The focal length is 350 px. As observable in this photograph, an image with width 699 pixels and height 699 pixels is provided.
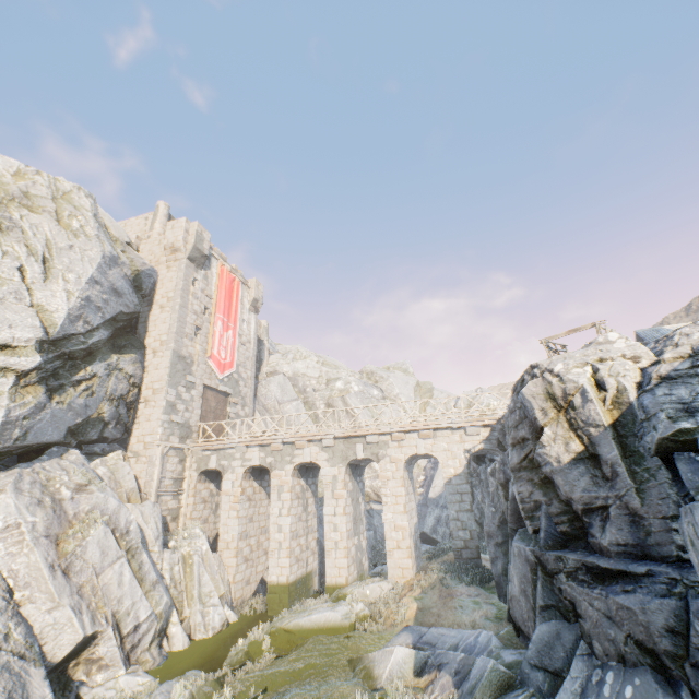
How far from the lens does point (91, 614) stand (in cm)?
1134

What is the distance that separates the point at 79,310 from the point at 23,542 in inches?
349

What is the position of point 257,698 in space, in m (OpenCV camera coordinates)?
(-2.38, 8.99, 9.01)

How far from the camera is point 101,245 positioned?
17328 mm

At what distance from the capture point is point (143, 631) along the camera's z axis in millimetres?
12570

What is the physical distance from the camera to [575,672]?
686 cm

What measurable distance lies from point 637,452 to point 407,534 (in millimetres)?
11818

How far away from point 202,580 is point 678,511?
1807 cm

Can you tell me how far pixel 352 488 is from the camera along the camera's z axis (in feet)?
61.7

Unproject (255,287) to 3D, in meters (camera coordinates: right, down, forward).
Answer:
(-8.22, -5.37, 30.41)

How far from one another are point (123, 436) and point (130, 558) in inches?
275

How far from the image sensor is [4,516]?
36.4 feet

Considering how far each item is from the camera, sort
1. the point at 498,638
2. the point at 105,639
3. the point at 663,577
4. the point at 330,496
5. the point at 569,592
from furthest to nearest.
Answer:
the point at 330,496 > the point at 105,639 > the point at 498,638 > the point at 569,592 > the point at 663,577

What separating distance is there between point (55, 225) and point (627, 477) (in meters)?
22.6

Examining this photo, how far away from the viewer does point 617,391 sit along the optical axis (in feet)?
24.3

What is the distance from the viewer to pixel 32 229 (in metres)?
15.1

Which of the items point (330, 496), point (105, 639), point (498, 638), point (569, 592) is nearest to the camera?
point (569, 592)

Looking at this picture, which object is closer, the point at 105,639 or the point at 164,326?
the point at 105,639

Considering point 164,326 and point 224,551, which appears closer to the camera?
point 224,551

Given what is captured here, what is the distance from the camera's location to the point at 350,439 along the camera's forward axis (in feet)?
60.2

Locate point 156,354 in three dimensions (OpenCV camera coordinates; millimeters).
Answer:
(-11548, 294, 20938)

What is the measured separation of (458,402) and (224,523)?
2863 centimetres

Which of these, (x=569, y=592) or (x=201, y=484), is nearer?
(x=569, y=592)
